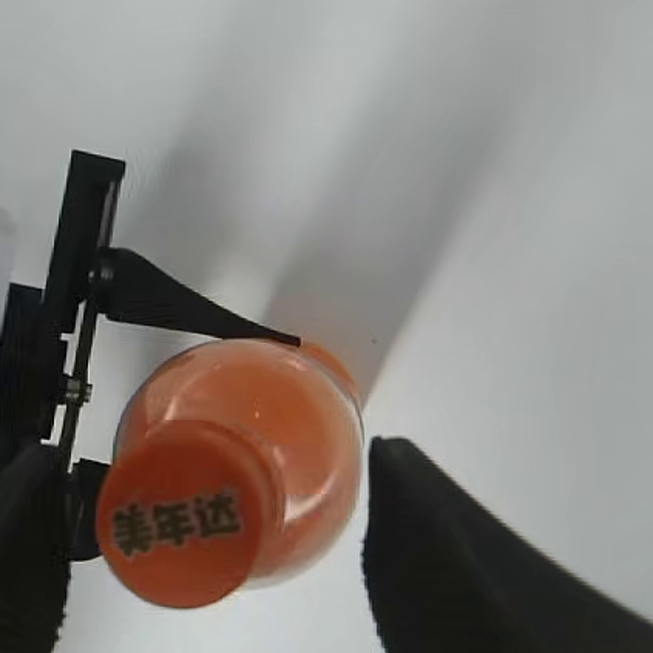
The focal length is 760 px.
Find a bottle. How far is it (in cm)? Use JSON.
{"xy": [230, 487], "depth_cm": 12.3}
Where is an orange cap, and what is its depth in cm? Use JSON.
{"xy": [186, 510], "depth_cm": 12.3}
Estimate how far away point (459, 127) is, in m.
0.345
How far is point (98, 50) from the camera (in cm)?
37.8
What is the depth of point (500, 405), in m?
0.344
